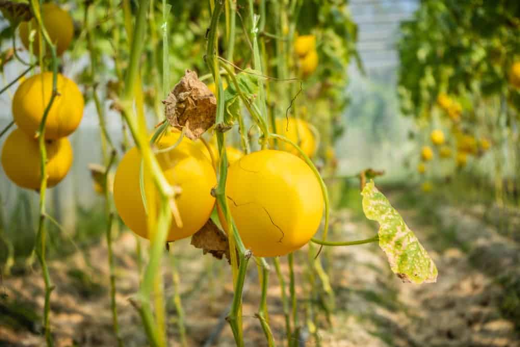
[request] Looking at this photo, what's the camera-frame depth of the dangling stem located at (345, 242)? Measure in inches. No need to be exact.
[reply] 36in
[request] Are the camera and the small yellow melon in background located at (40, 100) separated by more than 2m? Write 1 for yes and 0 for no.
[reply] 0
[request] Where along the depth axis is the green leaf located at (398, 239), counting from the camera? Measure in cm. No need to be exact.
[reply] 91cm
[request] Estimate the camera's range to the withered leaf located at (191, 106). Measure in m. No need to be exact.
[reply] 0.83m
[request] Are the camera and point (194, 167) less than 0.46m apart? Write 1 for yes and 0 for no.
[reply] 0
